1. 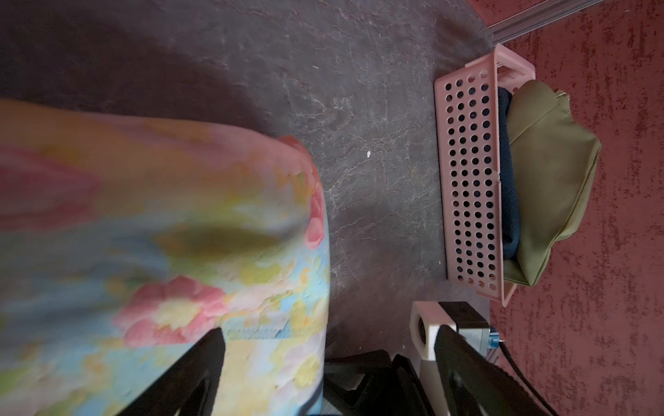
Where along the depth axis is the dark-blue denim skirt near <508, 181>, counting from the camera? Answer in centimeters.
Around 30.8 centimeters
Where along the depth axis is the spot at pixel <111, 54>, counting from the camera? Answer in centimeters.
Around 12.3 centimeters
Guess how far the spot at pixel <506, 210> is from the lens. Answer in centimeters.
Around 31.2 centimeters
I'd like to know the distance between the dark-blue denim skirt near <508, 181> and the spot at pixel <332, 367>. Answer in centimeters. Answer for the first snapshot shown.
Around 30.4 centimeters
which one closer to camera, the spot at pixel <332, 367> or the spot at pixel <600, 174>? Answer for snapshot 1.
The spot at pixel <332, 367>
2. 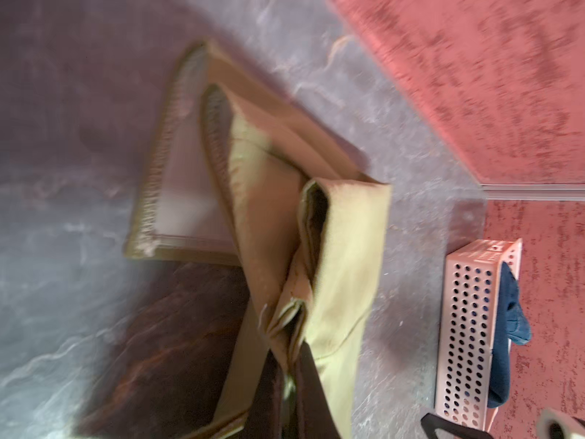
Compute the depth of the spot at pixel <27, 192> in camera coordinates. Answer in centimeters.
Around 10.1 centimeters
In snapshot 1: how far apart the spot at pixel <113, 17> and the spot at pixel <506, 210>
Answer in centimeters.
Around 41.0 centimeters
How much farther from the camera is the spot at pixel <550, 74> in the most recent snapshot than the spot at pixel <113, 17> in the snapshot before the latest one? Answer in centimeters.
15.4 centimeters
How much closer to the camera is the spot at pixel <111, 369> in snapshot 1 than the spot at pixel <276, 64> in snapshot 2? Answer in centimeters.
7.9 centimeters
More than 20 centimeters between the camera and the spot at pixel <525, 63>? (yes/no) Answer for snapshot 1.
Yes
